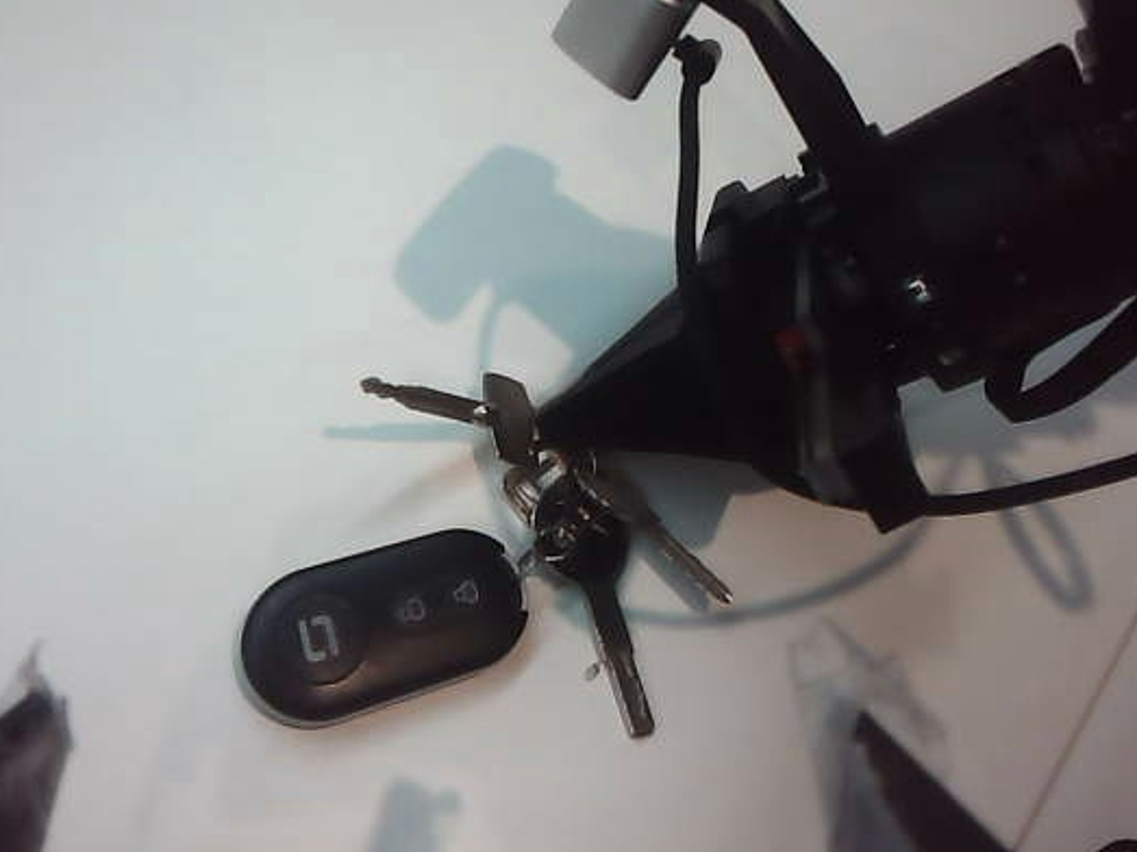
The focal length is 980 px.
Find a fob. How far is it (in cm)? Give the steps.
Location: (351, 635)
Edge pixels: (241, 672), (517, 580)
Size in pixels = √((517 − 241)² + (672 − 580)²) = 291 px
True size ≈ 6.9 cm
Depth = focal length × true size / size in pixels = 980 × 6.9 / 291 = 23.2 cm
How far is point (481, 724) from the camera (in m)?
0.240
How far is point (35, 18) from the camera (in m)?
0.311
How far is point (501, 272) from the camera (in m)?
0.311
